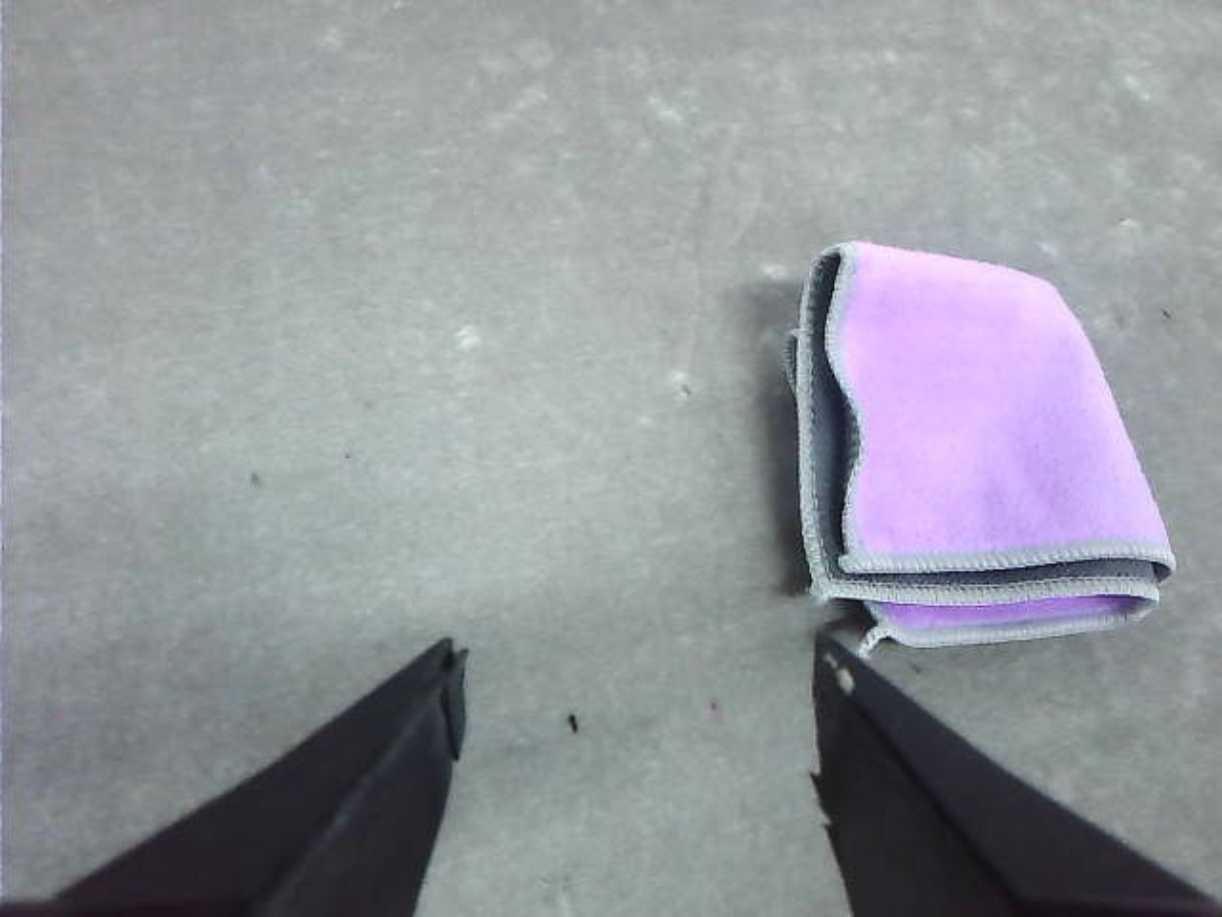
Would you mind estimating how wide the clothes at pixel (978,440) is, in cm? 11.4 centimeters
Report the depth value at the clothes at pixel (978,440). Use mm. 307 millimeters
